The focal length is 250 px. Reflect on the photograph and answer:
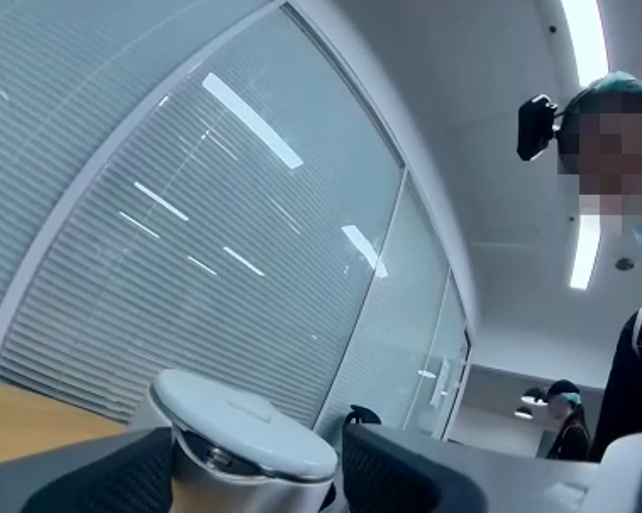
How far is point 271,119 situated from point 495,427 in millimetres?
3949

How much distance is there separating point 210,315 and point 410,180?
1.479 meters

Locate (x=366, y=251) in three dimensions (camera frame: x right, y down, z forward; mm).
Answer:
(215, -26, 1227)

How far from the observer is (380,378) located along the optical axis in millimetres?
1340

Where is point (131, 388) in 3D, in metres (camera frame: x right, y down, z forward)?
(-0.463, 0.316, 0.463)

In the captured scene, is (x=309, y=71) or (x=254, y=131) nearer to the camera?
(x=254, y=131)

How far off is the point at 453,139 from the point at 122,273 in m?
2.491

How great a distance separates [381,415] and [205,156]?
5.256 ft

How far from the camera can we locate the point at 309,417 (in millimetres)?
923

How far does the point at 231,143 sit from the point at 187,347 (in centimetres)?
61.5

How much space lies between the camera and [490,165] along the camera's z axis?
2.148 meters

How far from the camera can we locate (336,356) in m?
1.053

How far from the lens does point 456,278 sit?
231.0cm

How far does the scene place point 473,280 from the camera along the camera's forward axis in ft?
9.355

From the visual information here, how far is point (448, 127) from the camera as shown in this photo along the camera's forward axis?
204.6 centimetres

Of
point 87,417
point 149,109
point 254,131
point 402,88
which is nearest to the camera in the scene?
point 87,417

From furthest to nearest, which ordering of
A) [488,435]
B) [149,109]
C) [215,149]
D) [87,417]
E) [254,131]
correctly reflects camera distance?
[488,435], [254,131], [215,149], [149,109], [87,417]

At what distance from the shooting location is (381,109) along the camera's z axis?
4.620 feet

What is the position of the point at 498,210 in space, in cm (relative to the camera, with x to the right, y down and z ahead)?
(177.8, -50.3, 242.6)

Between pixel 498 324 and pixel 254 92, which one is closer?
pixel 254 92

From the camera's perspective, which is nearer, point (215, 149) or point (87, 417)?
point (87, 417)

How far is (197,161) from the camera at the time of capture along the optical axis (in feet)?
2.128

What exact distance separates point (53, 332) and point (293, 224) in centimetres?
77.2
